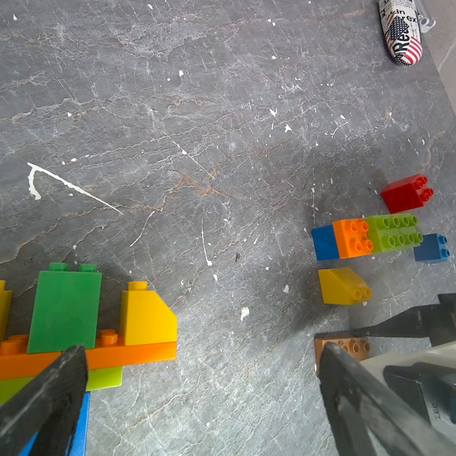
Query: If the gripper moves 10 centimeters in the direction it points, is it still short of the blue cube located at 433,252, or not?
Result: yep
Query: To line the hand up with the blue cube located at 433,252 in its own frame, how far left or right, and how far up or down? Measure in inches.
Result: right 11.7, down 3.8
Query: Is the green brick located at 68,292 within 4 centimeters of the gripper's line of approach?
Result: nope
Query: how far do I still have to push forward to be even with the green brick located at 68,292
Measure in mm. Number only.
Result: 44
